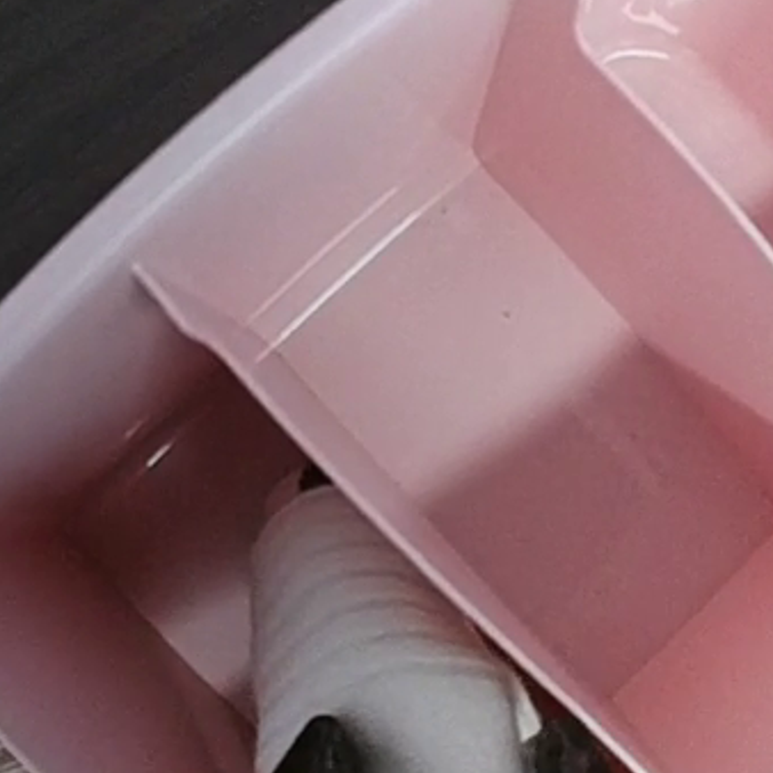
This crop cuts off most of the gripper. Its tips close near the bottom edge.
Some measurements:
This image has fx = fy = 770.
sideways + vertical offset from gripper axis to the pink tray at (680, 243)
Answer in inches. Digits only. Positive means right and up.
(1.4, 2.2)
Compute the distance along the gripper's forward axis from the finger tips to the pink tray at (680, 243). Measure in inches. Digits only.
1.9
